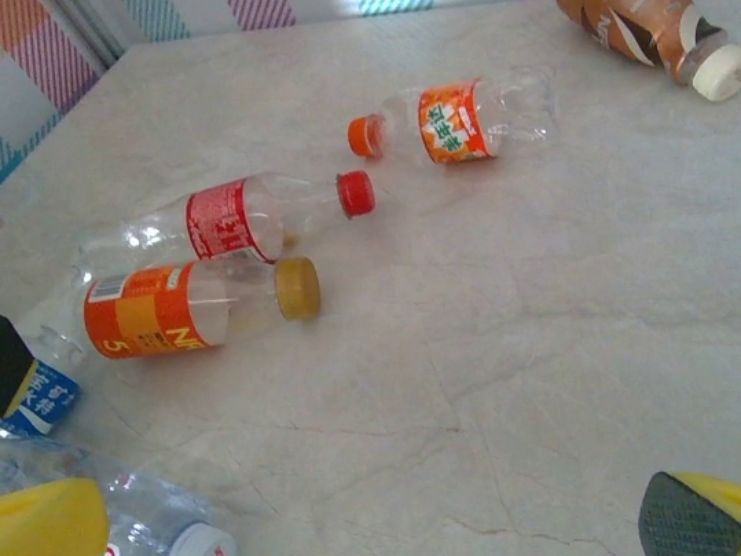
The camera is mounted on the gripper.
Query: With depth held fixed, what translation aligns the gripper with the brown bottle at <635, 10>? No need to be exact.
Result: Along its own axes, the gripper should go toward the brown bottle at <635, 10> by 18 centimetres right and 9 centimetres up.
Query: Tell me the distance from the viewpoint to the brown bottle at <635, 10>. No need to be exact.
Result: Measured from the camera, the brown bottle at <635, 10> is 37 centimetres away.
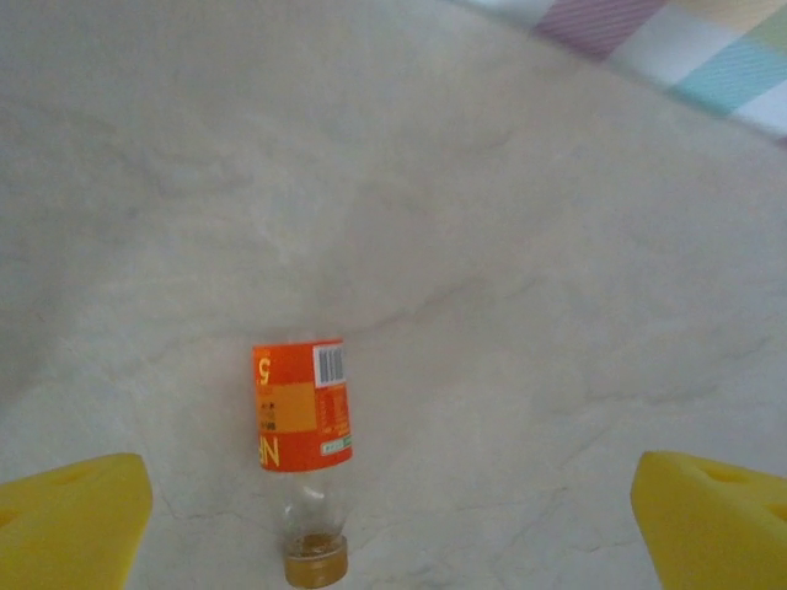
Query: Tell me the distance from the viewpoint to the bottle at <299, 375>. No need to be exact.
Result: Measured from the camera, the bottle at <299, 375> is 29 centimetres away.
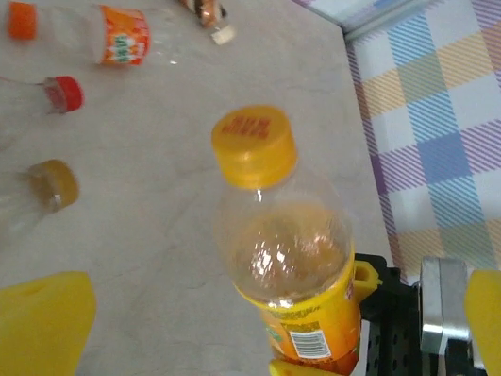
Query: Tell me the distance from the viewpoint to the red-labelled bottle at <11, 104>. No need to be exact.
Result: Measured from the camera, the red-labelled bottle at <11, 104> is 29 centimetres away.
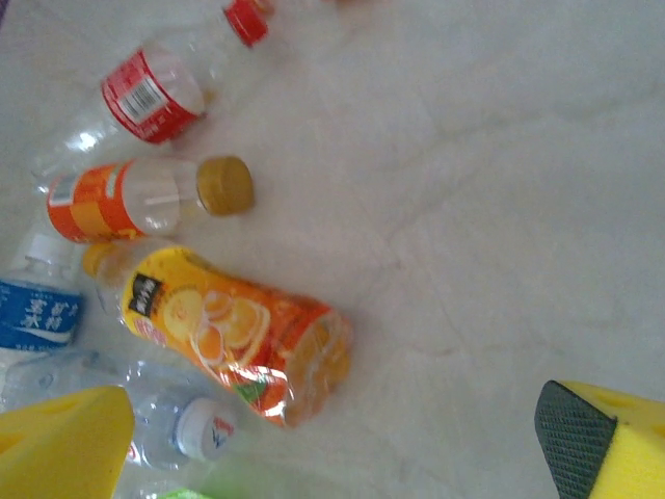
Query: Tell me the distance from the viewpoint to the bottle at <273, 345>. No need to be exact.
Result: Measured from the camera, the bottle at <273, 345> is 18 centimetres away.
